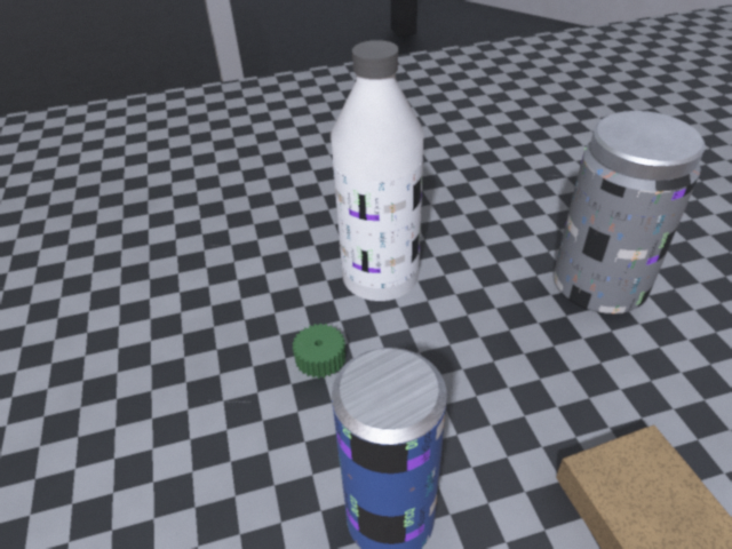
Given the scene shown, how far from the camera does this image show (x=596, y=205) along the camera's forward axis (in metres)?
0.417

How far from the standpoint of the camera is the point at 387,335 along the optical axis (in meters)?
0.467

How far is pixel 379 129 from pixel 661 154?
7.30 inches

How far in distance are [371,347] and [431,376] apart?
19.0 cm

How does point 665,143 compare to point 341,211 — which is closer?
point 665,143

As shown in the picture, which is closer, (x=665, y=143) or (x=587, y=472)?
(x=587, y=472)

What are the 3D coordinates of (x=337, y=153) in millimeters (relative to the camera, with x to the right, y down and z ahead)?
(-20, -85, 416)

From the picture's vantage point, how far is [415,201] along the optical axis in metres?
0.444

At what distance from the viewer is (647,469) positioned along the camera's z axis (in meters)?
0.351

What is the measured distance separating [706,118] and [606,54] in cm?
20.0

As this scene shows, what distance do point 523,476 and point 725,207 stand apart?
372mm

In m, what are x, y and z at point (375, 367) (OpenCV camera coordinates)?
(0.005, 0.044, 0.277)

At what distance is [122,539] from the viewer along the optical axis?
356mm

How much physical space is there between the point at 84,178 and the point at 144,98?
0.190 m

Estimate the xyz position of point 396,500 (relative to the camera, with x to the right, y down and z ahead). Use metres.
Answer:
(0.015, 0.110, 0.287)

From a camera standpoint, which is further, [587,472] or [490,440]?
[490,440]

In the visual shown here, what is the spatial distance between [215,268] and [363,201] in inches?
6.96

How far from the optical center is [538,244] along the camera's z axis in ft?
1.778

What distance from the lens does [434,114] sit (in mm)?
727

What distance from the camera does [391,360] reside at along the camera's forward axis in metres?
0.279

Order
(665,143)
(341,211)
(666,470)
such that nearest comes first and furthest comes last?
(666,470) < (665,143) < (341,211)

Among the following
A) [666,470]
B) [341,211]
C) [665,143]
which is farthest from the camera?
[341,211]

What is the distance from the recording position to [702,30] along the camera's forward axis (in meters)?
0.890
